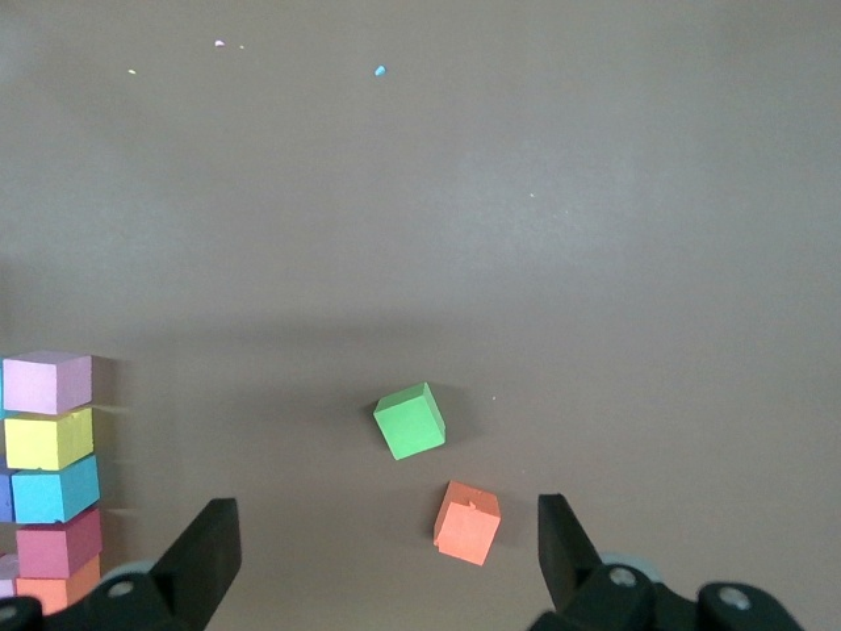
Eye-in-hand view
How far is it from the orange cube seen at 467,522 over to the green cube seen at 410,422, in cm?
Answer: 13.1 cm.
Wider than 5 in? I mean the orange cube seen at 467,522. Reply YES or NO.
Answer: NO.
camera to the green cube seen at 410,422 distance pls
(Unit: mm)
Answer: 557 mm.
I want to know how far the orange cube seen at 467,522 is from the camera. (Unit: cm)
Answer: 56.7 cm.
